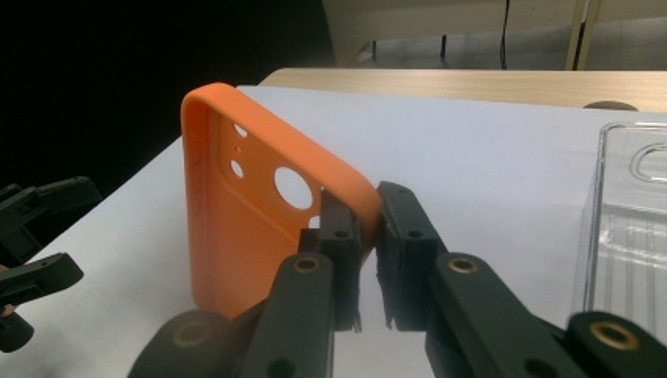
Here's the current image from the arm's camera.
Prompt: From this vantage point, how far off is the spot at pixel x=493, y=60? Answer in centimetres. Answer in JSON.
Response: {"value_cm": 165.4}

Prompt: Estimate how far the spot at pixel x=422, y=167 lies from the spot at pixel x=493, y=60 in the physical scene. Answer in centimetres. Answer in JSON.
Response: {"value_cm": 159.9}

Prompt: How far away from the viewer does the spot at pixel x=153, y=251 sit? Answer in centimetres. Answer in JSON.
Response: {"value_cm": 38.0}

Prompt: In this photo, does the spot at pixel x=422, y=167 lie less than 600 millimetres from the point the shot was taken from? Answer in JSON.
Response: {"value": true}

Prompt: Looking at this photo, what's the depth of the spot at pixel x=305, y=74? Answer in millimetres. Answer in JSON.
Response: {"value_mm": 631}

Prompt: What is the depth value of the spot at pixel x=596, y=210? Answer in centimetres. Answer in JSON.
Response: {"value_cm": 18.0}

